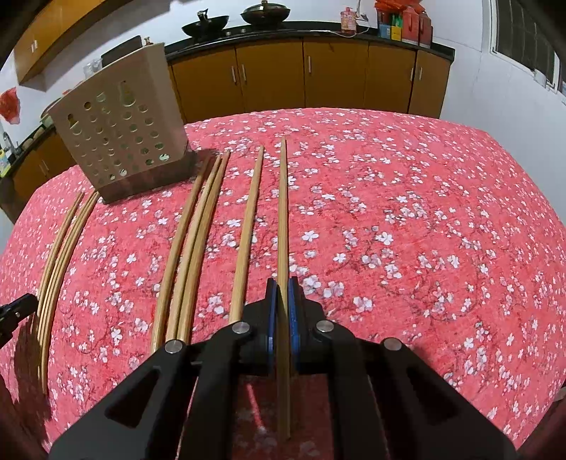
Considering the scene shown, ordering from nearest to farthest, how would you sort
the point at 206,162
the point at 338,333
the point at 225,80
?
the point at 338,333 → the point at 206,162 → the point at 225,80

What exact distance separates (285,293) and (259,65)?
1306mm

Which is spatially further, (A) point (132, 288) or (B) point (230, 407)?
(A) point (132, 288)

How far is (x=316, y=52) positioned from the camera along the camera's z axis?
0.947m

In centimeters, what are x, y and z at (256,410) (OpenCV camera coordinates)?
(-1.4, 9.7, 8.7)

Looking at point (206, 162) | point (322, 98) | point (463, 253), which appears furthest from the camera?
point (322, 98)

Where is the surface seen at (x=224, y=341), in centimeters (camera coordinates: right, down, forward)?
(-2.1, 4.0, 7.0)

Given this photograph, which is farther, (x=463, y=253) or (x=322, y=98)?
(x=322, y=98)

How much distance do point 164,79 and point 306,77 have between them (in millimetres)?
1231

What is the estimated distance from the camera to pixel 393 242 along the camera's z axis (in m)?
0.147

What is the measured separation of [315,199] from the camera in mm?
180

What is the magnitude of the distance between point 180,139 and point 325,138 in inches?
6.55

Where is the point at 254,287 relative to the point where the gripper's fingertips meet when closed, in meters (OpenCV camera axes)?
(-0.019, 0.000, 0.004)

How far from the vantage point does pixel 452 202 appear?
17.0 cm

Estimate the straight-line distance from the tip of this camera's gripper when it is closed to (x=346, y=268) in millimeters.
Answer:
43

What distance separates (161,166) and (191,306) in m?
0.150

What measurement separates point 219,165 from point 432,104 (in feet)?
6.021

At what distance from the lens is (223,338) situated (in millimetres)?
71

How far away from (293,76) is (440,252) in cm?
131.1

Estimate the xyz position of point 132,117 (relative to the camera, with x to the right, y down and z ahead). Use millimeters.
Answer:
(-136, -101, 143)

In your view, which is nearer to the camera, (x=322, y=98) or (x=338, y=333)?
(x=338, y=333)

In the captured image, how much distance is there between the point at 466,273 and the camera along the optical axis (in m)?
0.122

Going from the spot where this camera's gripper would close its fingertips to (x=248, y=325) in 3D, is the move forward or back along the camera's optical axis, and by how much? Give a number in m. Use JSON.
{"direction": "back", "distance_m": 0.050}

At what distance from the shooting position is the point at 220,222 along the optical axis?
0.170 m

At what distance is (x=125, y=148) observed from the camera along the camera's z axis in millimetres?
164

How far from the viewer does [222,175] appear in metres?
0.208

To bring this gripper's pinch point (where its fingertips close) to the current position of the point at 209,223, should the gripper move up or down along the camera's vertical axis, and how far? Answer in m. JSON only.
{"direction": "up", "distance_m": 0.042}
